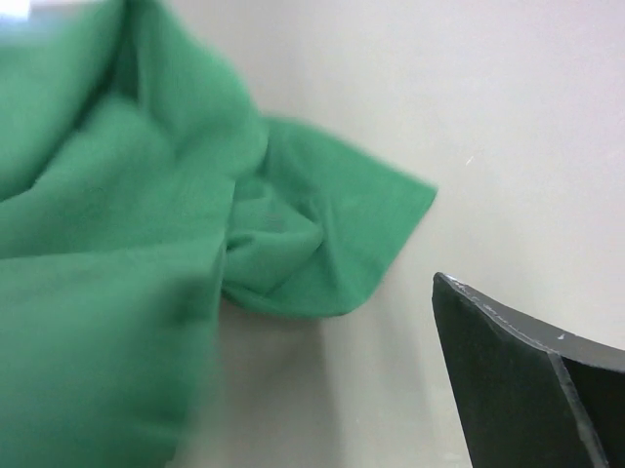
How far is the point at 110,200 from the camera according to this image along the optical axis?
196mm

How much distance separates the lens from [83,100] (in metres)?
0.200

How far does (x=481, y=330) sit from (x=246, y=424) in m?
0.165

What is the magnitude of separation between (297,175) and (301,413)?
16.0 centimetres

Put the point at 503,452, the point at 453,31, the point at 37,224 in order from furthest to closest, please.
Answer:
the point at 453,31, the point at 37,224, the point at 503,452

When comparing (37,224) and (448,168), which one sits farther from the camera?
(448,168)

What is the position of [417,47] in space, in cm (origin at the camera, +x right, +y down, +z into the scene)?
(9.4, -17.7, 35.7)

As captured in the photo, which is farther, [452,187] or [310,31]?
[310,31]

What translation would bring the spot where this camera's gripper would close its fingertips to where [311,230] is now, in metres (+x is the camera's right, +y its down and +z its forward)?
(-0.005, -0.022, 0.101)

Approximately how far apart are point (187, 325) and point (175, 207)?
11.1 centimetres

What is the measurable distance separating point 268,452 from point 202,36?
0.363 metres

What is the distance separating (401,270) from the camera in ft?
0.847

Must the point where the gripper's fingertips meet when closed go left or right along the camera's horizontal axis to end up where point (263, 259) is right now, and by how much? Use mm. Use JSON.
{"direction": "left", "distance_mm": 33}

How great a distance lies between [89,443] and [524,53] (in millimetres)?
420

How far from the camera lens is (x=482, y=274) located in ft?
0.840

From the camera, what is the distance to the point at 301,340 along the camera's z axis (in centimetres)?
23.8

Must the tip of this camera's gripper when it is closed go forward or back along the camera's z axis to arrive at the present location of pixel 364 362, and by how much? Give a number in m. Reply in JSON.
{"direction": "forward", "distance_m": 0.083}

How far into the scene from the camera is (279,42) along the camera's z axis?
364 mm

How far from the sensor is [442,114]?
319 millimetres

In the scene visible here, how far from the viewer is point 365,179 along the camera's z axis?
0.287 meters

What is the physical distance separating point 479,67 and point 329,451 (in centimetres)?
33.4

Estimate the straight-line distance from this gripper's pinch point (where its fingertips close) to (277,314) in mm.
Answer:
98

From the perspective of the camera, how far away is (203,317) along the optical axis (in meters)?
0.141

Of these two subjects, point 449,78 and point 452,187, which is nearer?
point 452,187

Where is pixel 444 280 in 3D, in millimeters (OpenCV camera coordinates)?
(45, 16, 136)

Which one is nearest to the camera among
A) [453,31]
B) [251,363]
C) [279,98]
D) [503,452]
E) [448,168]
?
[503,452]

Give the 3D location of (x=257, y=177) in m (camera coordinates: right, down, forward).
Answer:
(-0.042, -0.040, 0.269)
